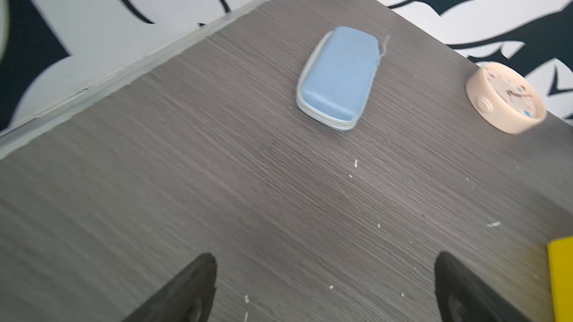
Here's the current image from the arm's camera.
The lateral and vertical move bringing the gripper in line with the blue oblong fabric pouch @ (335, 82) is 2.4 cm right and 2.6 cm up.
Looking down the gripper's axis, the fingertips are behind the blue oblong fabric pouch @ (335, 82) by 20.5 cm.
